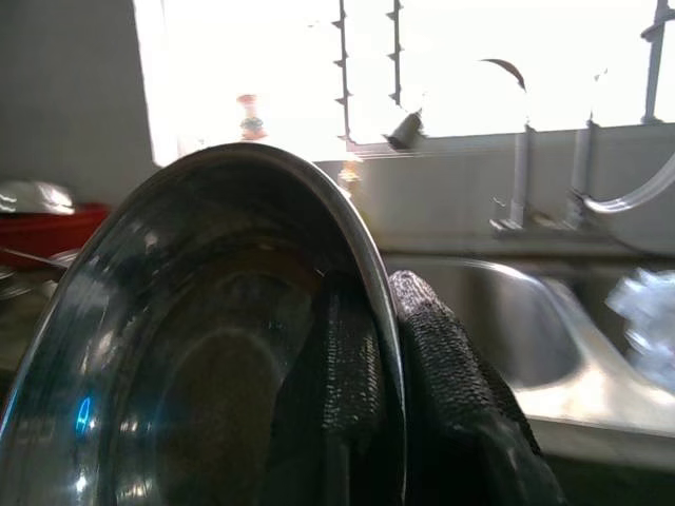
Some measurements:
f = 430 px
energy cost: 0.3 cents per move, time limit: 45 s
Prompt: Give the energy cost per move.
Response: 0.3 cents

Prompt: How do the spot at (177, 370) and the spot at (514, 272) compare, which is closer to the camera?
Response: The spot at (177, 370).

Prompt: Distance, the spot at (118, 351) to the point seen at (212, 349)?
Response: 1.6 in.

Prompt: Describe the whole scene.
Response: Dark gripper fingers pinch the rim of a large, shiny metal vessel in the foreground. Behind it are a stainless steel sink with curved faucets and a very bright window with dark vertical strips. A red container sits on the left, and a clear, crumpled plastic-like item lies on the right.

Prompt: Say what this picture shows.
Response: A gripper with dark, textured fingers holds the rim of a shiny metal bowl near a kitchen sink under a bright window.

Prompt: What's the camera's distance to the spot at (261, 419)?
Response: 5.5 in.

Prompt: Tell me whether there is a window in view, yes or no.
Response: Yes, there is.

